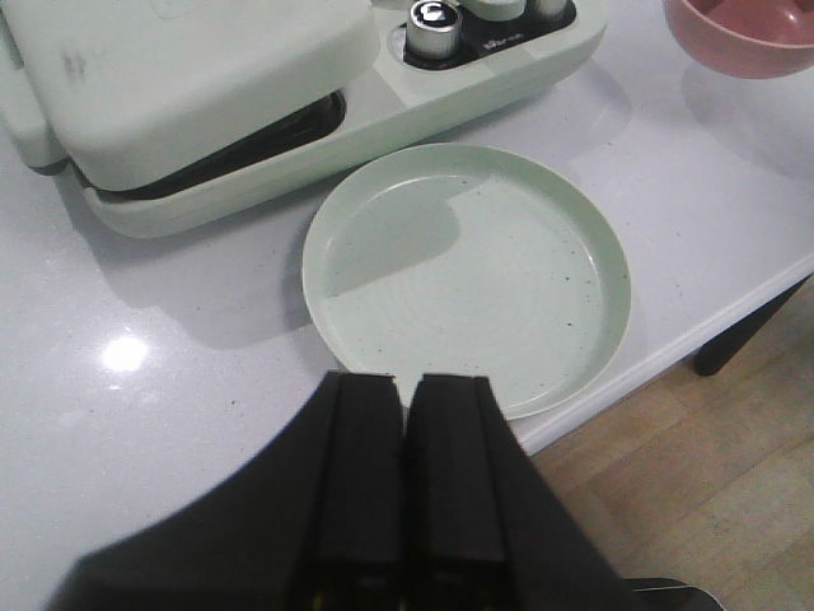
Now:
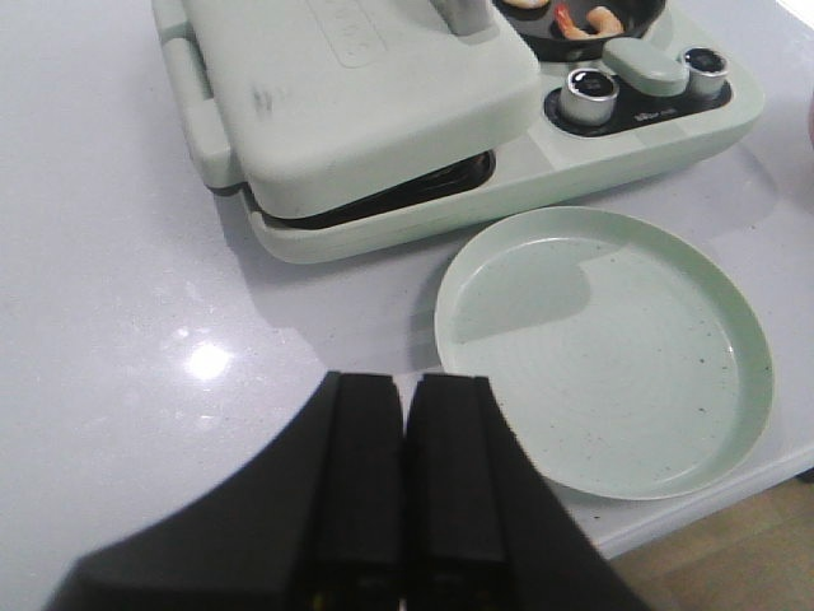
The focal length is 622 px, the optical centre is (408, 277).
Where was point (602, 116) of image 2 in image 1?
[449, 47]
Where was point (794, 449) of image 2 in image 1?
[657, 349]
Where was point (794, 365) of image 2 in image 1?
[653, 271]
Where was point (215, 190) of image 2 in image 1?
[37, 169]
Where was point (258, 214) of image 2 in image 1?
[91, 190]
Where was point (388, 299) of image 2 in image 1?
[256, 262]
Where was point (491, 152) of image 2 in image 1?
[339, 94]
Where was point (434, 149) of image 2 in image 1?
[270, 98]
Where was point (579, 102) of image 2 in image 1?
[424, 35]
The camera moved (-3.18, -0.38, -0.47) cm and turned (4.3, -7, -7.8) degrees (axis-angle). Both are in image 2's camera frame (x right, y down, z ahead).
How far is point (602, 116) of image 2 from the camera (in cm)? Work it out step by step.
In image 1: (449, 47)
Lens distortion: small
Without the rotation = (449, 47) rotated by (-4.3, 7, 7.8) degrees = (552, 108)
Shift in x = 552 - 602 = -50 px
Pixels from centre = 552 - 408 = 144 px
Depth = (focal length · move right - pixels from centre · move ahead) / shift = (622 · (-3.18) - 144 · (-0.47)) / (-50) = (-1977.96 - (-67.68)) / (-50) = -1910.28 / (-50) = 38.2 cm
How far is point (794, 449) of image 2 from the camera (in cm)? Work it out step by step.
In image 1: (657, 349)
Lens distortion: small
Without the rotation = (657, 349) rotated by (-4.3, 7, 7.8) degrees = (738, 444)
Shift in x = 738 - 794 = -56 px
Pixels from centre = 738 - 408 = 330 px
Depth = (focal length · move right - pixels from centre · move ahead) / shift = (622 · (-3.18) - 330 · (-0.47)) / (-56) = (-1977.96 - (-155.1)) / (-56) = -1822.86 / (-56) = 32.6 cm
